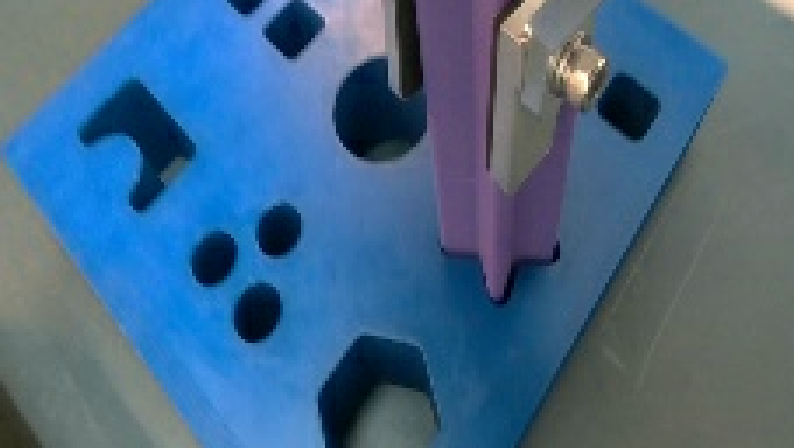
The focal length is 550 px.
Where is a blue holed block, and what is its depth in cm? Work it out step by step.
Location: (239, 180)
Opposite edges: (74, 77), (557, 366)
Apparent size = √((557 − 74)² + (366 − 77)²) = 563 px
True size ≈ 23.0 cm
Distance = focal length × true size / apparent size = 550 × 23.0 / 563 = 22.5 cm
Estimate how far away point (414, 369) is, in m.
0.216
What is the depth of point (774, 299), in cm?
25.0
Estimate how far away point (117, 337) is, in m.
0.254
